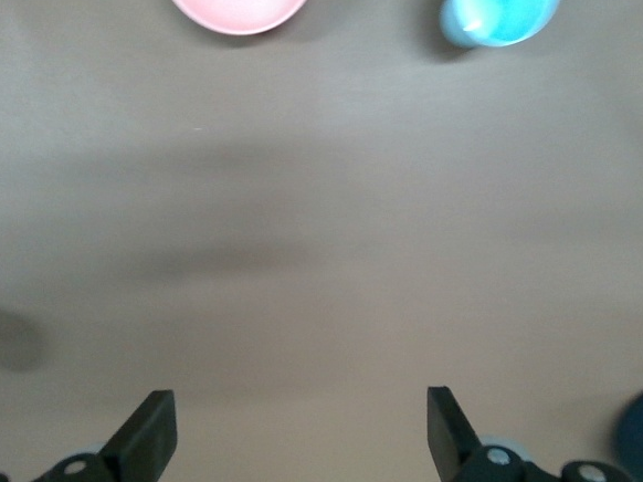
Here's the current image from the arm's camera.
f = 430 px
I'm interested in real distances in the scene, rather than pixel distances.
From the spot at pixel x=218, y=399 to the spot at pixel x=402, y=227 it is 30.4 centimeters.
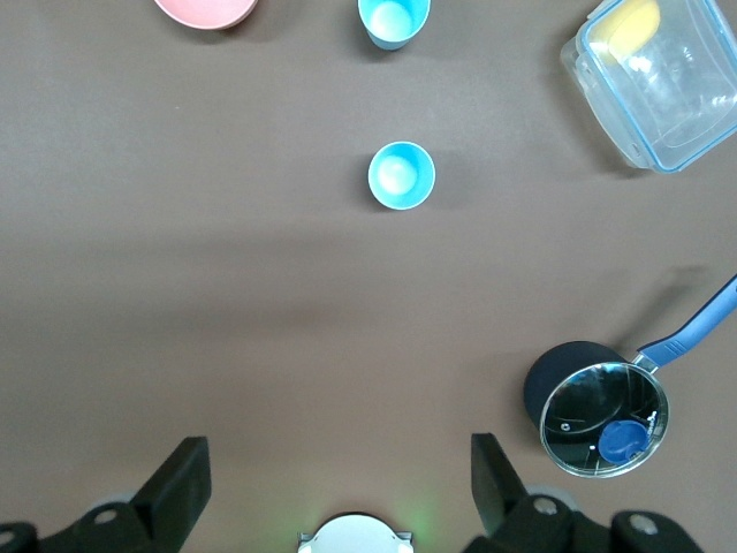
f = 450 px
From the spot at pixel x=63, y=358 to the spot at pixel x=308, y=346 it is 36.2 centimeters.
